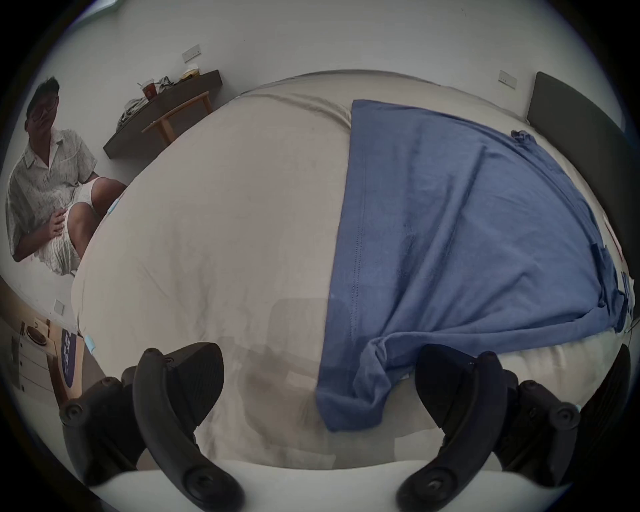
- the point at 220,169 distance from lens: 23cm
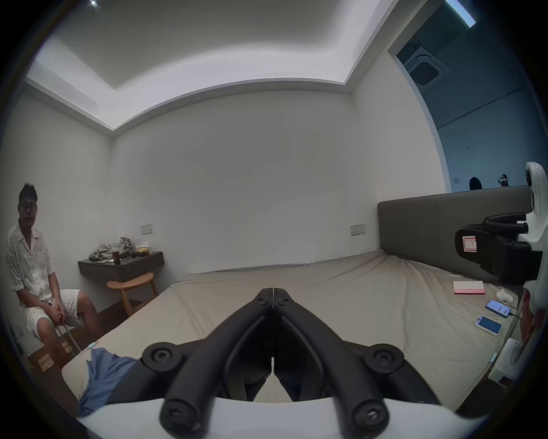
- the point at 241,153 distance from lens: 144cm
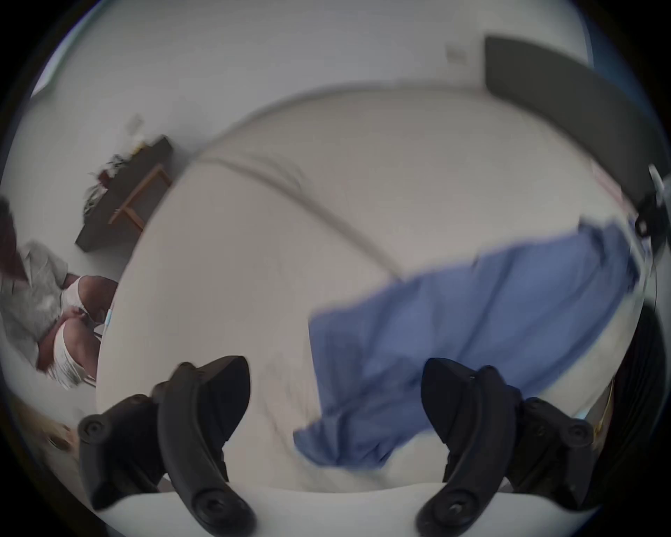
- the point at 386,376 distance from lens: 16cm
